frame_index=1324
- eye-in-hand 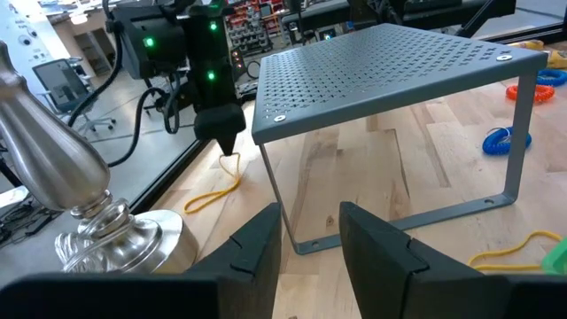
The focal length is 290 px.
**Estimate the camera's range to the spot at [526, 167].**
That's 29.9 centimetres.

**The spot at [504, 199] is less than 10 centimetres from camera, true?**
No.

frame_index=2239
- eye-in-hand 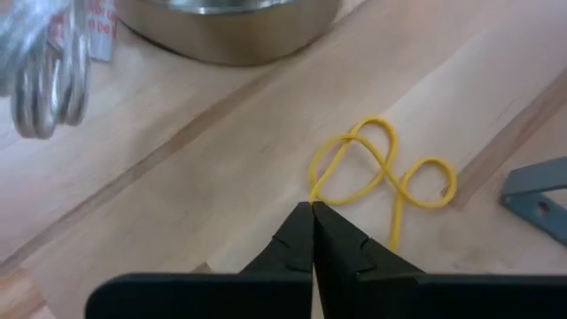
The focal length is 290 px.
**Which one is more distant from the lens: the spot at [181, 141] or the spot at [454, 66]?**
It would be the spot at [454, 66].

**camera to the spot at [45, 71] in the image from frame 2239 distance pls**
Estimated at 8.3 centimetres.

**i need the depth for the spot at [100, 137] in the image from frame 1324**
Maybe 399.5 centimetres.

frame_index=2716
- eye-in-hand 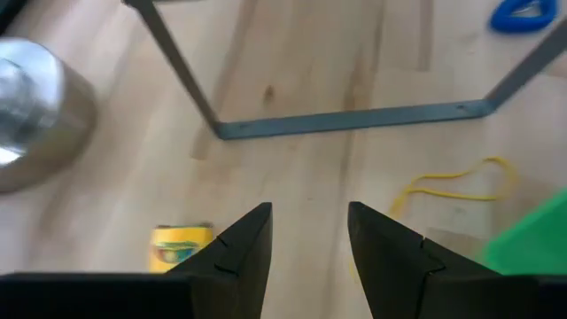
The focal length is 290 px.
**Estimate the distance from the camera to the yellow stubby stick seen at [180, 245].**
Approximately 18.8 centimetres.

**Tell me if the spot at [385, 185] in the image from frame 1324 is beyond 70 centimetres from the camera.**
No.

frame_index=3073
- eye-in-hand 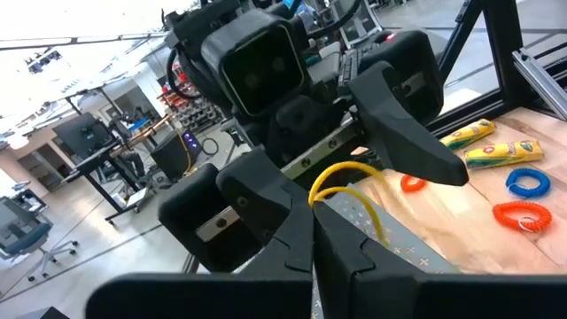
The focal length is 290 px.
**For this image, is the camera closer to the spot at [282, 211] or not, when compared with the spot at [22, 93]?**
Yes.

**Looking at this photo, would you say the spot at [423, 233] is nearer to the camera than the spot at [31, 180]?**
Yes.

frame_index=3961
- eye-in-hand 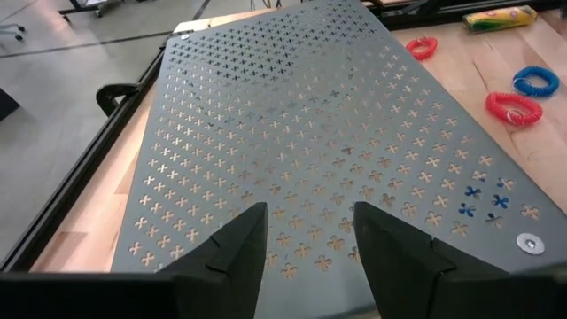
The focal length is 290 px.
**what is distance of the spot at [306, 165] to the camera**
Depth: 16.5 centimetres.

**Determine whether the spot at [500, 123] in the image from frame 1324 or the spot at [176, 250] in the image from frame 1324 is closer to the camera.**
Going with the spot at [176, 250] in the image from frame 1324.

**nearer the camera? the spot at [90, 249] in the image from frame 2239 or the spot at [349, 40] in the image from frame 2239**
That's the spot at [90, 249] in the image from frame 2239.

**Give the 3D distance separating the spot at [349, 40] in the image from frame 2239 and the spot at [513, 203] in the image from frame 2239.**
It's about 10.8 centimetres.

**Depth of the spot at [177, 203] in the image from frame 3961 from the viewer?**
It's 16.7 centimetres away.

